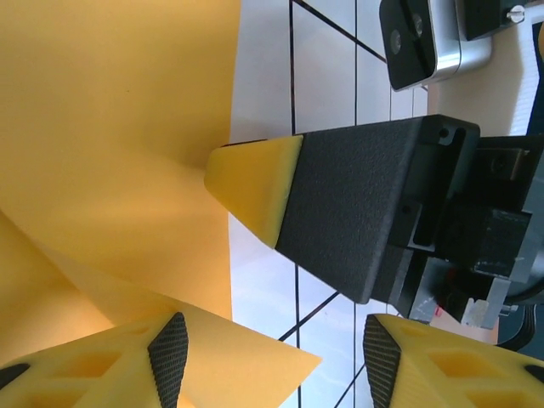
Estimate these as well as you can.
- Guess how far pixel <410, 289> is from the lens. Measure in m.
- Approximately 0.113 meters
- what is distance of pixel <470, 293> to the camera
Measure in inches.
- Approximately 4.1 inches
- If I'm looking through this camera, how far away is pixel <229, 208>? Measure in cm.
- Approximately 11.4 centimeters
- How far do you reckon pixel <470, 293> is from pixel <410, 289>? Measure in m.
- Approximately 0.018 meters
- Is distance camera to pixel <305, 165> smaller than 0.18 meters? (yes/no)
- Yes
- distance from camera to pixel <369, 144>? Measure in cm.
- Approximately 9.8 centimeters
